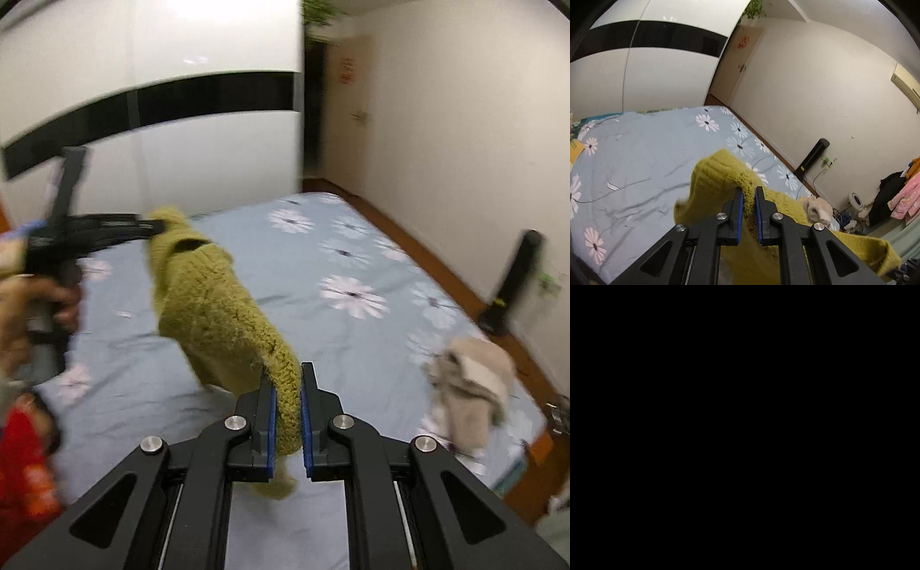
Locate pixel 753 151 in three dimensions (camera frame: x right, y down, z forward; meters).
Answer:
(0.055, 0.008, 1.072)

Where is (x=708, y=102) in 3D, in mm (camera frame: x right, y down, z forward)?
(-857, -1072, 2843)

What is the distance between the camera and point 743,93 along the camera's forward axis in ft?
8.59

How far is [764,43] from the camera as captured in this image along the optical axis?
6.598ft

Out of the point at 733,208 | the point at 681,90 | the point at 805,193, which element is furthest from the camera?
the point at 681,90

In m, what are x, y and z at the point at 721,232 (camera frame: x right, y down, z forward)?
(-0.015, 0.049, 0.069)

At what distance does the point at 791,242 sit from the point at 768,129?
7.913 feet

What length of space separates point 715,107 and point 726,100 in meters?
1.68

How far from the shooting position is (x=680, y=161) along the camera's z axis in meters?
0.71

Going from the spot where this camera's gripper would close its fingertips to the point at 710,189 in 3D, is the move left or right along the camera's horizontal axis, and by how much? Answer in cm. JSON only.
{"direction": "left", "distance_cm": 3.4}

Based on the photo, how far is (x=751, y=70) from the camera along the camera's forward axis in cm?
236.3

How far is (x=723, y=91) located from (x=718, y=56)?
5.371ft

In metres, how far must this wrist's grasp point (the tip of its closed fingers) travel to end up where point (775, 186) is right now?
0.78

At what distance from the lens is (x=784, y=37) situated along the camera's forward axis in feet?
5.67

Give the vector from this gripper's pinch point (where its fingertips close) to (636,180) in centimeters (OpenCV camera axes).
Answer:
(-53.9, 11.3, 35.8)

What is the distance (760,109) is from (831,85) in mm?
1346

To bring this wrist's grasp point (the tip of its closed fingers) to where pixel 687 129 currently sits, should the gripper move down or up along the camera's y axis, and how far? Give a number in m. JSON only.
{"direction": "up", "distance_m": 0.198}

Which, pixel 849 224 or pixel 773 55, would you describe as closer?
pixel 849 224

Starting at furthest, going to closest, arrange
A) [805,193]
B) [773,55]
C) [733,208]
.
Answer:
1. [773,55]
2. [805,193]
3. [733,208]

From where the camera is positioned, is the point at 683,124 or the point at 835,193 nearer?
the point at 683,124

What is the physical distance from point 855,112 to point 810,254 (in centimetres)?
203.4

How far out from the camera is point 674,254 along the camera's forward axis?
0.04 metres

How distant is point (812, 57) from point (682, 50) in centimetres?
183.8

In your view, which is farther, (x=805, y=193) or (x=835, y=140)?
(x=835, y=140)

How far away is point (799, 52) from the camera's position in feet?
5.47

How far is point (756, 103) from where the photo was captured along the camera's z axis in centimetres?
245.1

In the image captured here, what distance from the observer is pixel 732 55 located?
2.56 m
